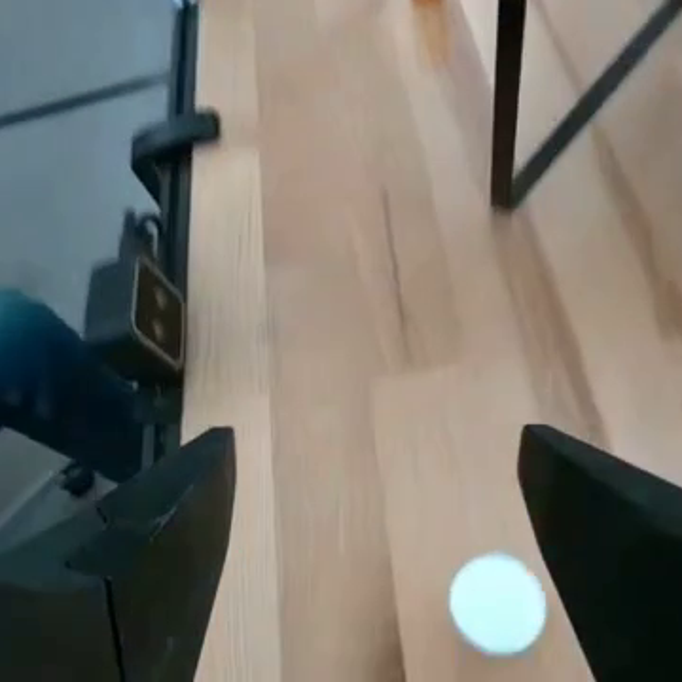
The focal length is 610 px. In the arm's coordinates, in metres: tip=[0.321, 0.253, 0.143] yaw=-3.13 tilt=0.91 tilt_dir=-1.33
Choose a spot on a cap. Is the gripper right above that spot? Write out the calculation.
Cap: at (499, 605)
Going straight down, the gripper lands at: (453, 576)
Offset right in the picture ≈ 0.016 m
Offset up in the picture ≈ -0.017 m
Picture right, in the arm's axes = (cos(yaw), sin(yaw)) = (cos(-3.13), sin(-3.13)) = (-1.000, -0.012)
Picture up, in the arm's axes = (-sin(yaw), cos(yaw)) = (0.012, -1.000)
Move = offset right · picture right + offset up · picture up = 0.016 · (-1.000, -0.012) + (-0.017) · (0.012, -1.000) = (-0.016, 0.017) m
Goal = tip + move = (0.321, 0.253) + (-0.016, 0.017) = (0.305, 0.270) m
Distance to move = √((-0.016)² + 0.017²) = 0.023 m
Lined up (within 0.02 m)? 0.023 ≥ 0.02, so no
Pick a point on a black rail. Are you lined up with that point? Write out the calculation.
Black rail: at (177, 205)
Going straight down, the gripper lands at: (453, 576)
Offset right in the picture ≈ -0.140 m
Offset up in the picture ≈ 0.214 m
Picture right, in the arm's axes = (cos(yaw), sin(yaw)) = (cos(-3.13), sin(-3.13)) = (-1.000, -0.012)
Picture up, in the arm's axes = (-sin(yaw), cos(yaw)) = (0.012, -1.000)
Move = offset right · picture right + offset up · picture up = -0.140 · (-1.000, -0.012) + 0.214 · (0.012, -1.000) = (0.143, -0.212) m
Goal = tip + move = (0.321, 0.253) + (0.143, -0.212) = (0.464, 0.041) m
Distance to move = √(0.143² + (-0.212)²) = 0.256 m
Lined up (within 0.02 m)? 0.256 ≥ 0.02, so no
